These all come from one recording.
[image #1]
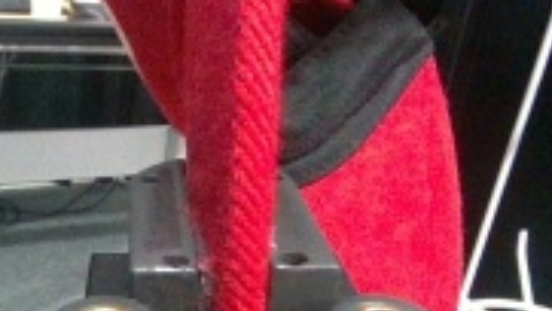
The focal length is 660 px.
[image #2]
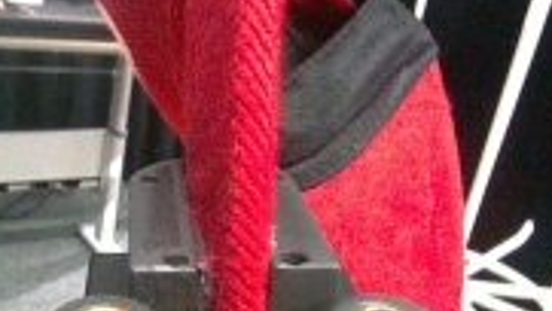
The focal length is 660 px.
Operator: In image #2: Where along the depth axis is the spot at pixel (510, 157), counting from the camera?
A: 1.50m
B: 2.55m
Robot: A
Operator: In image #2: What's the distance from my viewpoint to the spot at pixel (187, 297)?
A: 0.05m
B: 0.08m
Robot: B
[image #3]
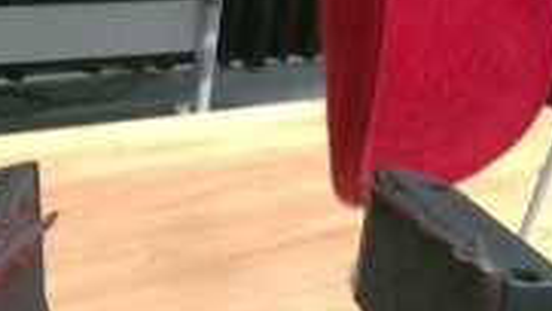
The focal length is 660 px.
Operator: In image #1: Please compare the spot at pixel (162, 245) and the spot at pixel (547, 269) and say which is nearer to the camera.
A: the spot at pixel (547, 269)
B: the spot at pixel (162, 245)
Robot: B
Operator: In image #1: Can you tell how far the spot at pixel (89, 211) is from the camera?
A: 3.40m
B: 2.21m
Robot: B
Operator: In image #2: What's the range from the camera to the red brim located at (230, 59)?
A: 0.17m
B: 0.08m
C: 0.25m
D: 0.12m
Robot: B
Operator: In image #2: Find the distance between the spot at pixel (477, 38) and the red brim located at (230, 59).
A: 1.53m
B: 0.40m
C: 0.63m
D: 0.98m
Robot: A
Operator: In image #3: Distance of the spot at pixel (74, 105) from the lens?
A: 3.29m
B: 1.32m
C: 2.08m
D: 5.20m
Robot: C
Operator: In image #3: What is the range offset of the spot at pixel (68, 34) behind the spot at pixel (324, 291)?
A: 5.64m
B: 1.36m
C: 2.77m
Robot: B
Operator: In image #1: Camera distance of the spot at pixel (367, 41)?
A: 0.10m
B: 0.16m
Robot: B
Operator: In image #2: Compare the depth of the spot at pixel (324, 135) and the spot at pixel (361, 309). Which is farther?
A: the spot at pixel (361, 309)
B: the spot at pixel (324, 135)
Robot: B
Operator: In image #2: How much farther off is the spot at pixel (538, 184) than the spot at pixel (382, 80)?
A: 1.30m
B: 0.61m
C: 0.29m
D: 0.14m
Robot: A
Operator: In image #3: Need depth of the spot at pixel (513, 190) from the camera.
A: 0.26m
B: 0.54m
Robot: B
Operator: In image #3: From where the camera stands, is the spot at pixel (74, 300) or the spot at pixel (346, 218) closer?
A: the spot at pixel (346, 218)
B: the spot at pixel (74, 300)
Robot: B
